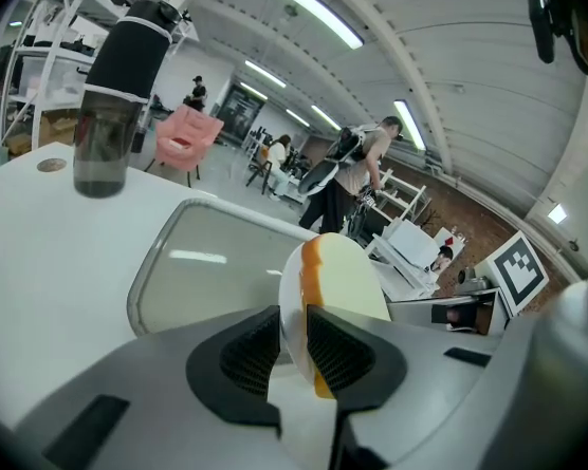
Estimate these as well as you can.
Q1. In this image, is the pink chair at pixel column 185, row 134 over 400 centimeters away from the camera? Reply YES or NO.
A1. NO.

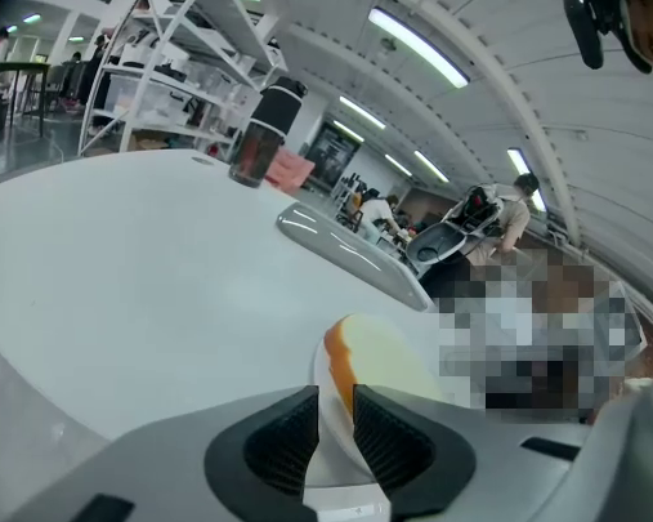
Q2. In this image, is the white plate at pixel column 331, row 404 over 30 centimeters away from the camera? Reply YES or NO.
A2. NO.

